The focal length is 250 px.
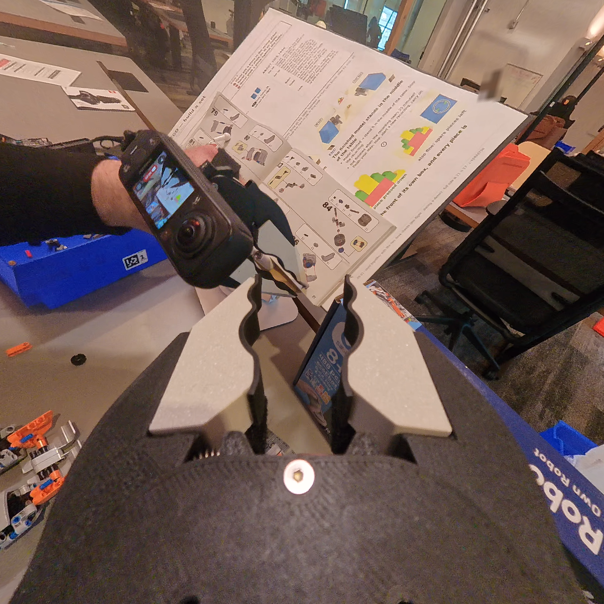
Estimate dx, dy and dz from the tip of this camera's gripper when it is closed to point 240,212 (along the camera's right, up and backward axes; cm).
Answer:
(-5.1, 5.8, -5.5)

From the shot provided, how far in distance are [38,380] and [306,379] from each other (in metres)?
0.344

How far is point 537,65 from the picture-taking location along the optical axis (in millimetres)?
4153

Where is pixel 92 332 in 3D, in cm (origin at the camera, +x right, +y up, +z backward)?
(-31.3, -4.6, -37.8)

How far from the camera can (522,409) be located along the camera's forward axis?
146.3 cm

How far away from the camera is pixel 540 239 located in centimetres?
97.0

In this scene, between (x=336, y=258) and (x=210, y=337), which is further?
(x=336, y=258)

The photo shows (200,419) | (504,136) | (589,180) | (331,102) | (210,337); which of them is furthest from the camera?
(589,180)

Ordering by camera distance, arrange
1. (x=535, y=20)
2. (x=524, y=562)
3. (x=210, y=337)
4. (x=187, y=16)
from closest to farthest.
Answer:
(x=524, y=562) → (x=210, y=337) → (x=187, y=16) → (x=535, y=20)

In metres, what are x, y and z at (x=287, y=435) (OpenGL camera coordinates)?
(-0.021, -0.188, -0.357)

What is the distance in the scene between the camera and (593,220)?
78.1cm

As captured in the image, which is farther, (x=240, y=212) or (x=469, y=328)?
(x=469, y=328)

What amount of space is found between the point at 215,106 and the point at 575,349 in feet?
9.323

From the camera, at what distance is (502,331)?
1202 mm

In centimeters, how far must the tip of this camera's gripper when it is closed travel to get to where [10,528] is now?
34.6

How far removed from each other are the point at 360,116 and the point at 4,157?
1.178 feet

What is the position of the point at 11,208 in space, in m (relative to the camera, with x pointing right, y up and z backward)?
(-0.251, 0.081, -0.219)

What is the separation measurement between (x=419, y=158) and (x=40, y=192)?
0.364 m

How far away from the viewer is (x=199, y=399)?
6.8 centimetres

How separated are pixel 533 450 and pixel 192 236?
0.267m

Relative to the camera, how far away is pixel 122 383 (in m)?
0.346

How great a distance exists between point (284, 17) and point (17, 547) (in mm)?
720

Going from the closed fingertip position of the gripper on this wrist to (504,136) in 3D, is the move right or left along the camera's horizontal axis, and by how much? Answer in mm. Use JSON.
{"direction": "right", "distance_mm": 194}

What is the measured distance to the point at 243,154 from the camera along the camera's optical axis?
14.10 inches

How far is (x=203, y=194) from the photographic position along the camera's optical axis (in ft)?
0.453

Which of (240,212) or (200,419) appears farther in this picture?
(240,212)

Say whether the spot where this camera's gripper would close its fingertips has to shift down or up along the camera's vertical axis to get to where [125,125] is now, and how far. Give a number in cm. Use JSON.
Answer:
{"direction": "up", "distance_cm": 57.2}
